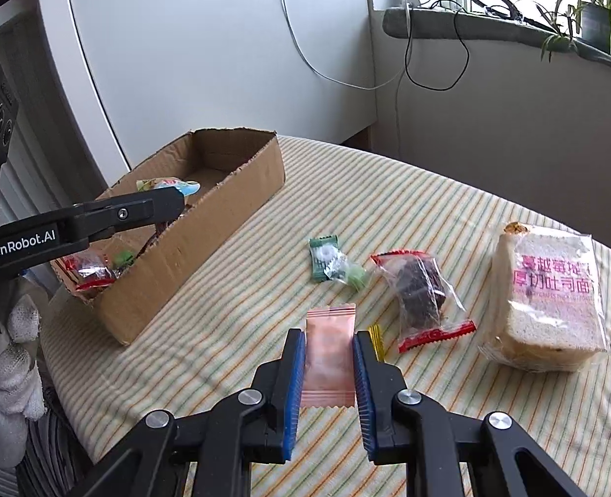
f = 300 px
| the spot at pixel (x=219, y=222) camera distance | 27 cm. |
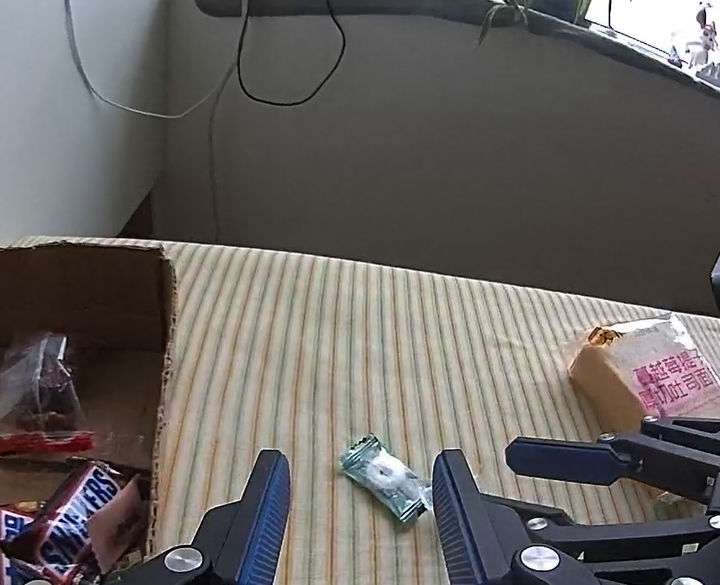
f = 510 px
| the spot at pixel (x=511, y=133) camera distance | 66 cm. |
